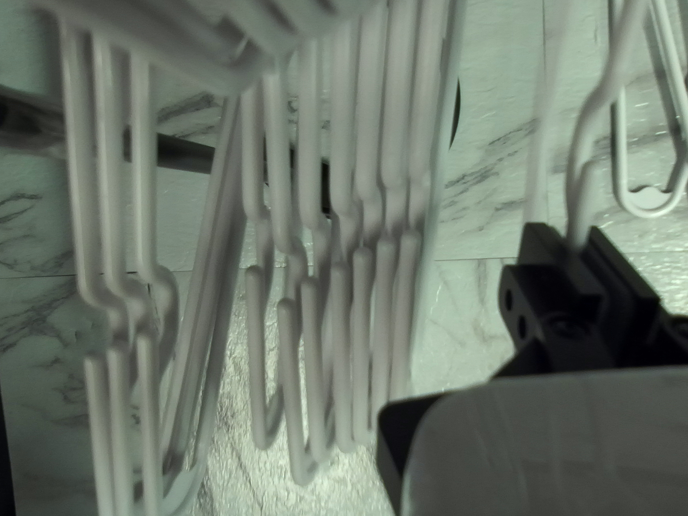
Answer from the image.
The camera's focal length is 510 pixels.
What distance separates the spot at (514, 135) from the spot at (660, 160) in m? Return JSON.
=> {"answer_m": 0.093}
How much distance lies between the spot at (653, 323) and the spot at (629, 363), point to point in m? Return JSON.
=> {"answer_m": 0.011}
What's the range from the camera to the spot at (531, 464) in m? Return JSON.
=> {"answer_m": 0.070}
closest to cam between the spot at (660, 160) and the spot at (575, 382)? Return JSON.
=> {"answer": "spot at (575, 382)"}
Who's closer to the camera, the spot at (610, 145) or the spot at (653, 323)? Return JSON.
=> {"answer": "spot at (653, 323)"}
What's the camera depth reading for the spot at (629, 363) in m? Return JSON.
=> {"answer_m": 0.119}
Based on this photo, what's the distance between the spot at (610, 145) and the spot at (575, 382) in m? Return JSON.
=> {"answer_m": 0.312}
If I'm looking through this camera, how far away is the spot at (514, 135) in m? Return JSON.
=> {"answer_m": 0.357}
